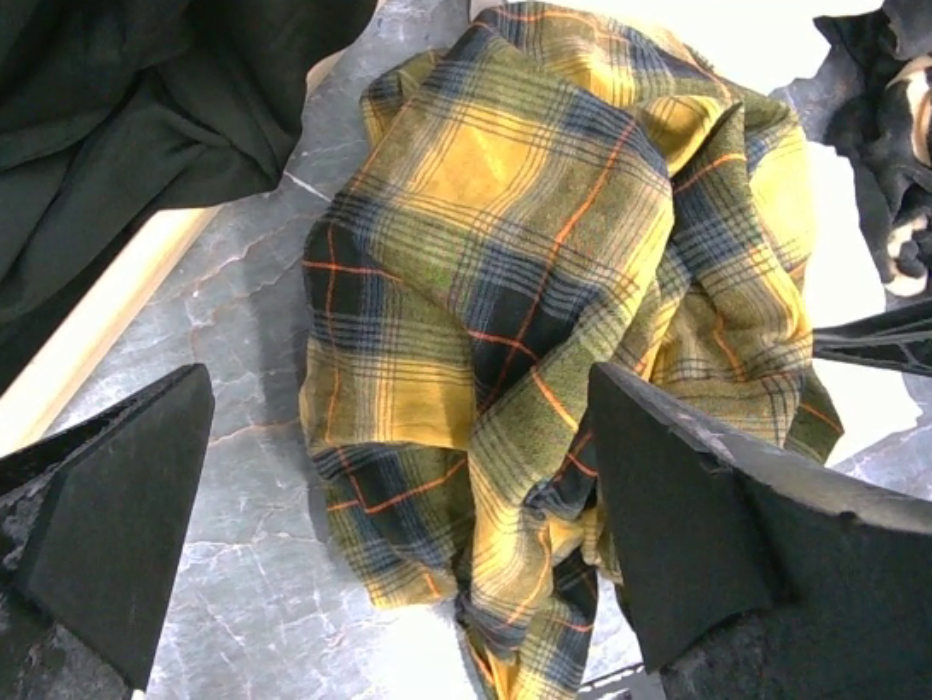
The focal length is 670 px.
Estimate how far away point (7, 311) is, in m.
0.276
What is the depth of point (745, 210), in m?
0.244
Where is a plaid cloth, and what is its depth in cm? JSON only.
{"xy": [572, 200], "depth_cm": 24.8}
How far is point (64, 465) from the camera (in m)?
0.089
